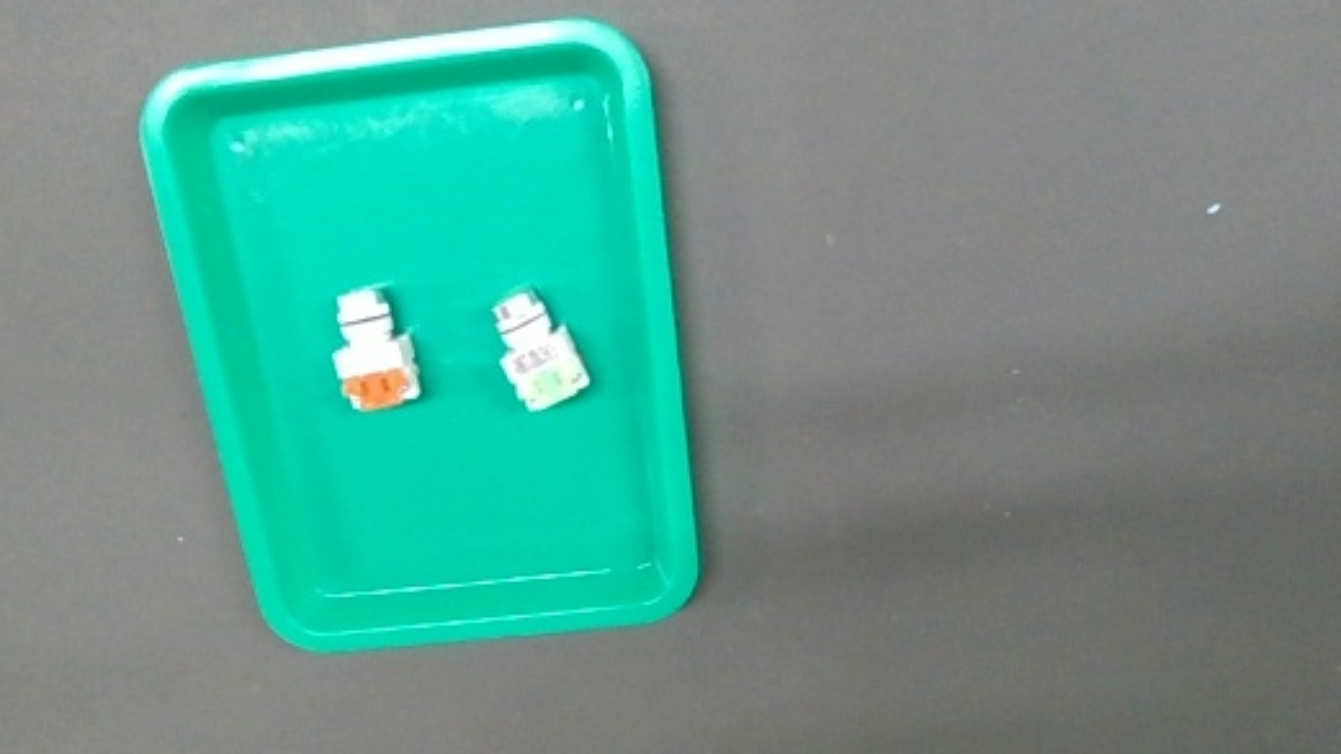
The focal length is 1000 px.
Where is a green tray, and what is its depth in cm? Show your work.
Location: (467, 171)
Edge pixels: (387, 41), (461, 639)
Size in the image = sqrt((461 - 387)^2 + (639 - 41)^2) = 603 px
Real size: about 33.2 cm
Distance = focal length * real size / size in the image = 1000 * 33.2 / 603 = 55.1 cm
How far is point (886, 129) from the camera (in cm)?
52.8
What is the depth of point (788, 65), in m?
0.519
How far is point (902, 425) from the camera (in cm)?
58.1
